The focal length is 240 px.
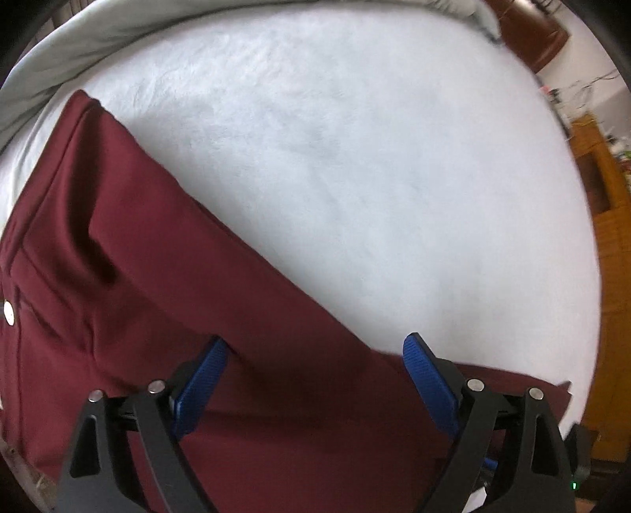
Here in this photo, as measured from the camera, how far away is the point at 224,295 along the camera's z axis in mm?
120

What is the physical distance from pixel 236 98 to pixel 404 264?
192 mm

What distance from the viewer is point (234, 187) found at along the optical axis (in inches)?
5.82

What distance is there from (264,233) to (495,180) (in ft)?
0.941

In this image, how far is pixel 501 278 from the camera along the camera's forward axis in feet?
0.652

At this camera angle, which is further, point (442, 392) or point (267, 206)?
point (267, 206)

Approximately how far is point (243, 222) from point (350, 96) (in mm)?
170

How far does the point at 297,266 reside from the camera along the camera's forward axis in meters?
0.149

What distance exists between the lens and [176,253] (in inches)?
4.37

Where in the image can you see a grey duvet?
[79,47]

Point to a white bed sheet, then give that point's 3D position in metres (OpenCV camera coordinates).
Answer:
(355, 157), at (0.033, -0.090, 0.177)

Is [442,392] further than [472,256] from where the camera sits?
No

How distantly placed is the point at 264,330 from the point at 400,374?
0.098 meters

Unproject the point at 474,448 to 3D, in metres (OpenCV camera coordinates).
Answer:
(0.042, 0.046, 0.040)

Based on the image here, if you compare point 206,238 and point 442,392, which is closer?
point 442,392

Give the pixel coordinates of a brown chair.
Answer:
(529, 31)

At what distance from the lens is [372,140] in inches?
7.34

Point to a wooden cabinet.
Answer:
(607, 236)

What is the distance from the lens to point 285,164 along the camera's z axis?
160 millimetres

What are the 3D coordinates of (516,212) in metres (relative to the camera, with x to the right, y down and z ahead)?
(0.266, -0.077, 0.230)

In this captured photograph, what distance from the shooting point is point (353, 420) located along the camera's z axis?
0.435ft

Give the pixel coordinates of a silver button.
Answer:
[8, 311]
